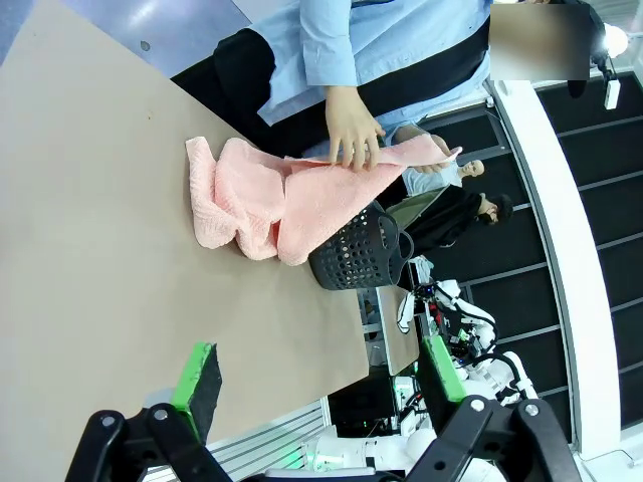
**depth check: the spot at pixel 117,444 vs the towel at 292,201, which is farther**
towel at 292,201

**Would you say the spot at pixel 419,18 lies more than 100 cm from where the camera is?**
no

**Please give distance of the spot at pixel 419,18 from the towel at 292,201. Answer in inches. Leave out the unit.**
18.1

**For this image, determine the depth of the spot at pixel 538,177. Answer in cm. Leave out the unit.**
434.1

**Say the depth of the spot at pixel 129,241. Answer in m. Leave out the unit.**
0.423

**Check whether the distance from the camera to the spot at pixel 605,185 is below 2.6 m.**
no

